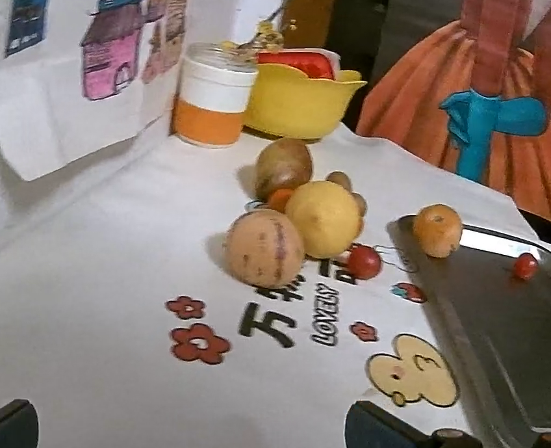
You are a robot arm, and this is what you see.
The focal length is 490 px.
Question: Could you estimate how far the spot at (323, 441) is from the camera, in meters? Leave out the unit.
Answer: 0.200

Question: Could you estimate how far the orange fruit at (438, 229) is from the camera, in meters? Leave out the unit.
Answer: 0.403

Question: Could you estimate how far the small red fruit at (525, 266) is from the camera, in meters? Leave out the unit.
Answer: 0.420

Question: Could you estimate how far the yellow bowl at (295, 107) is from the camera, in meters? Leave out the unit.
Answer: 0.588

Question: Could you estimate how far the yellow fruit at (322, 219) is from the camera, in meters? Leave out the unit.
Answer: 0.329

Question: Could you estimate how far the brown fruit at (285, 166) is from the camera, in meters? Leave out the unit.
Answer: 0.425

